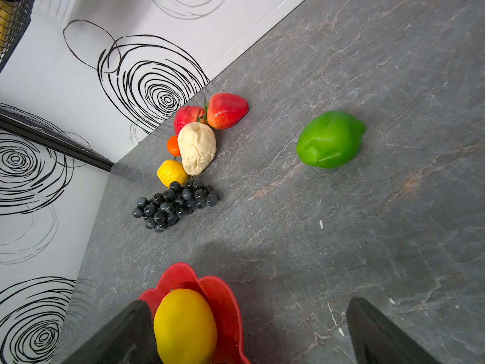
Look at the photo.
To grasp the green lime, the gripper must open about 2.2 in.
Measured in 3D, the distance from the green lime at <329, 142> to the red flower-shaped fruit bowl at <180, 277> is 9.1 in.
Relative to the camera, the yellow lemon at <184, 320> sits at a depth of 8.9 in.
